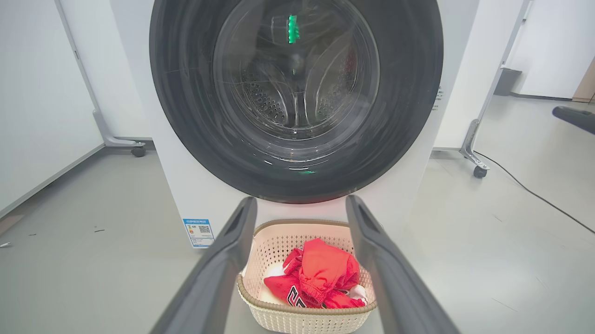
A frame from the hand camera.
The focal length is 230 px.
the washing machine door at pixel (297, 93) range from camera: 0.459 m
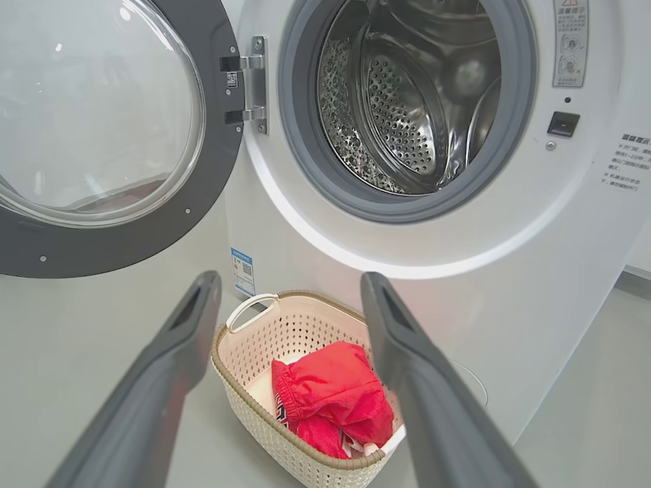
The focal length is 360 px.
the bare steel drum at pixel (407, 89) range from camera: 0.748 m
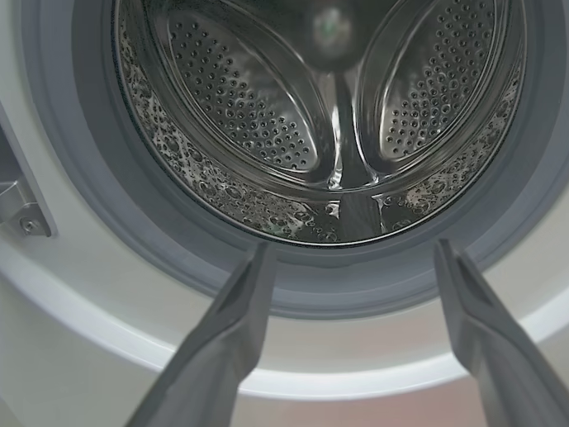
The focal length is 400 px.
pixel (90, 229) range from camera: 0.308 m
